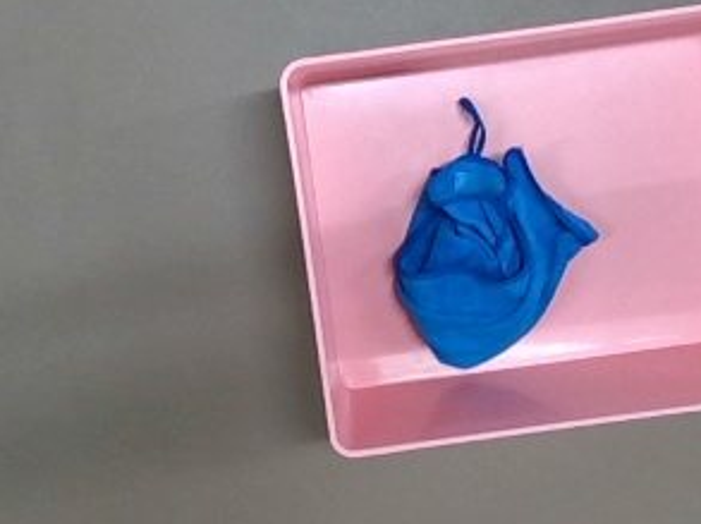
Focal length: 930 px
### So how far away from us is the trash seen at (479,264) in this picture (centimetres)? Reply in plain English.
The trash seen at (479,264) appears at a camera distance of 61 centimetres.

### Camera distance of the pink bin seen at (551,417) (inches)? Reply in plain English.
The pink bin seen at (551,417) is at a depth of 23 inches.

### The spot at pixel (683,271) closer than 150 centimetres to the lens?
Yes.

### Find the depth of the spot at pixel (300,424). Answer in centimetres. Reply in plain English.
The distance between the lens and the spot at pixel (300,424) is 66 centimetres.

